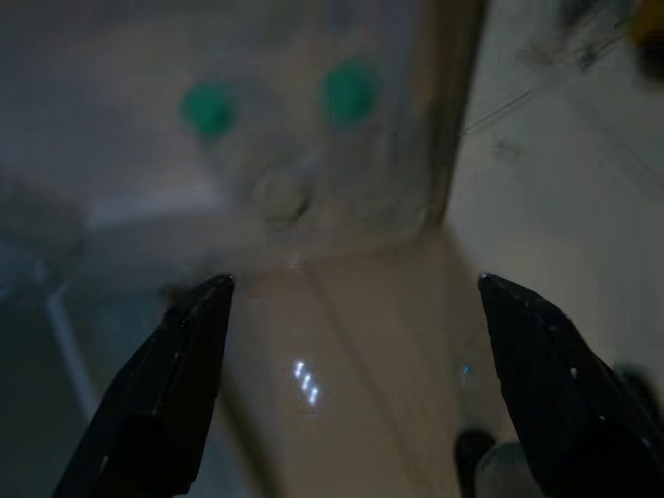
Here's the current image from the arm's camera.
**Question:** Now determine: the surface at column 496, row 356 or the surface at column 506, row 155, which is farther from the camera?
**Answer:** The surface at column 506, row 155.

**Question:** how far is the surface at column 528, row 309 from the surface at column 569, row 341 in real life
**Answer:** 1.1 cm.

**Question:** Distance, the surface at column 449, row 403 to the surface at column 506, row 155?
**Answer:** 43.3 cm.

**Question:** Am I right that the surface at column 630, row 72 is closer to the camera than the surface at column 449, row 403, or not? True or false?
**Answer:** False.

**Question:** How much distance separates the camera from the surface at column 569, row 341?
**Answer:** 7.8 cm.

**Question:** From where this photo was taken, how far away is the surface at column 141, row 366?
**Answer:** 7.5 cm.

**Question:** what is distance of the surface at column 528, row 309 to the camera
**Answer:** 8.7 cm.

